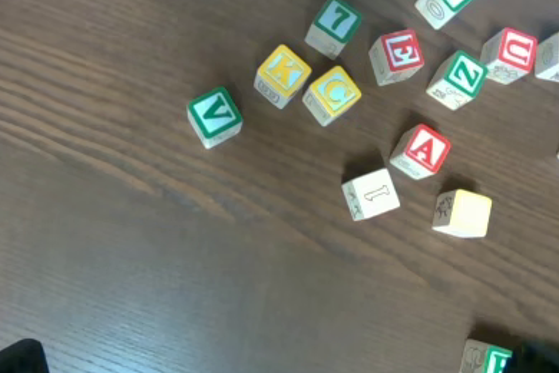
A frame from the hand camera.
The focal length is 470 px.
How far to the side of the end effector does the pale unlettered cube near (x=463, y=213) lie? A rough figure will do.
Right 0.14 m
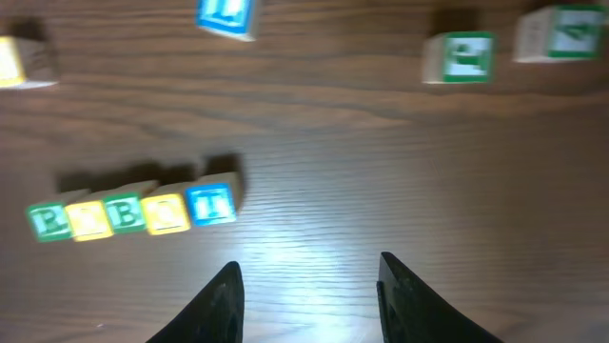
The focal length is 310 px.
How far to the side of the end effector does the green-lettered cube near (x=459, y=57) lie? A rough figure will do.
Right 0.10 m
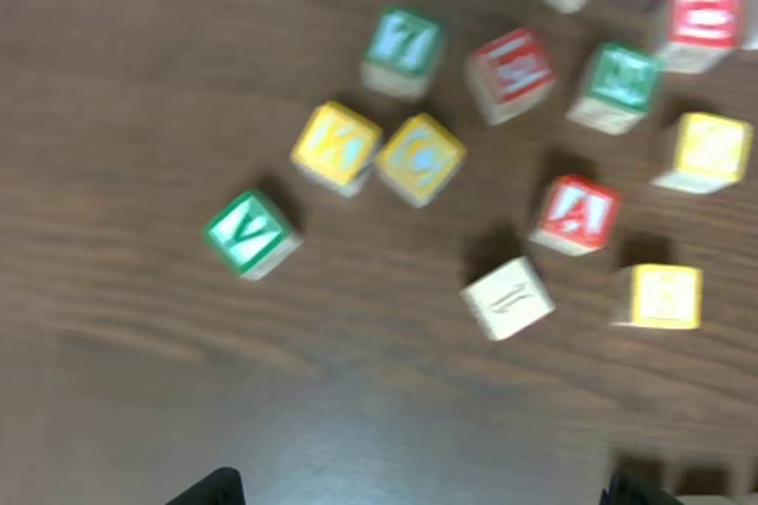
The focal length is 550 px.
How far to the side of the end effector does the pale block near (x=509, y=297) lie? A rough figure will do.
Right 0.04 m
